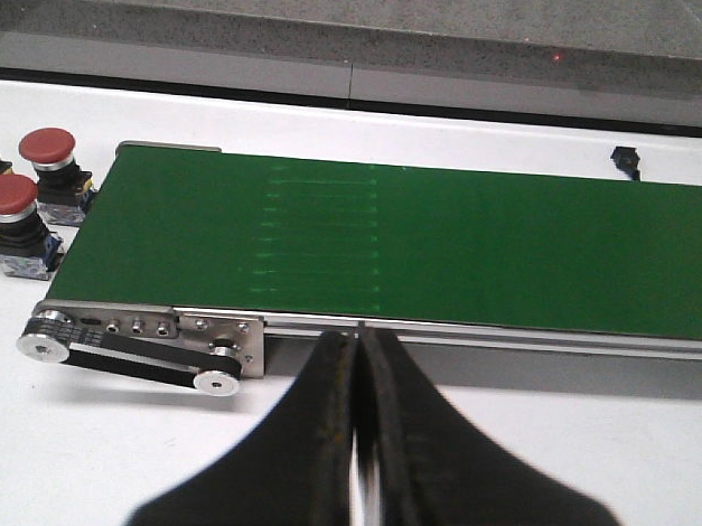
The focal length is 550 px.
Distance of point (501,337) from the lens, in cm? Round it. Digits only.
34
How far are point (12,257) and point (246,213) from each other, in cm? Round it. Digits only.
17
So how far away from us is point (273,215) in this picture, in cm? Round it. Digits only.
38
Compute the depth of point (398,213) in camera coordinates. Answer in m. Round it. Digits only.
0.39
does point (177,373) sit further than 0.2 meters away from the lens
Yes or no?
Yes.
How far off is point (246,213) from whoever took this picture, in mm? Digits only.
383
